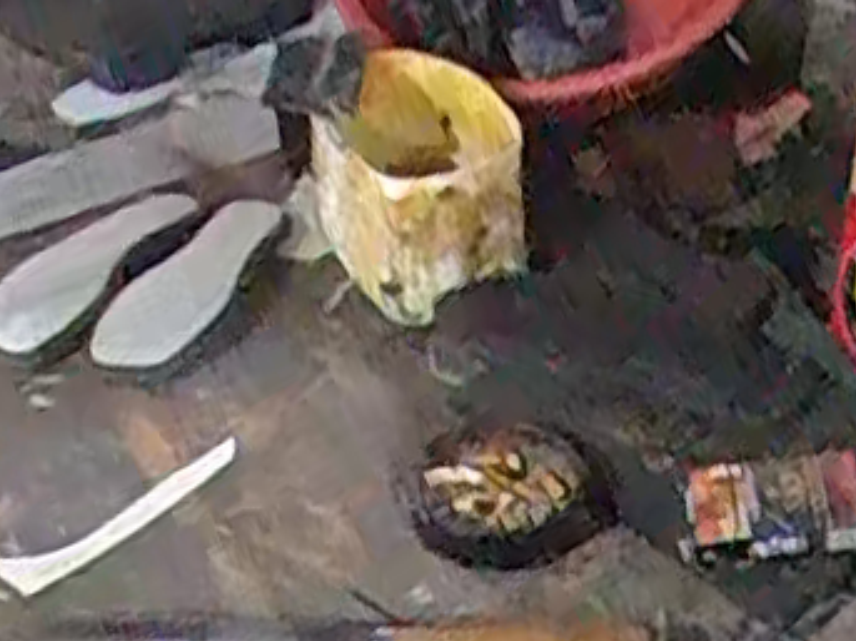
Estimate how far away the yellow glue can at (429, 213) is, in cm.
100.3
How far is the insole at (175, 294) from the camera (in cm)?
101.0
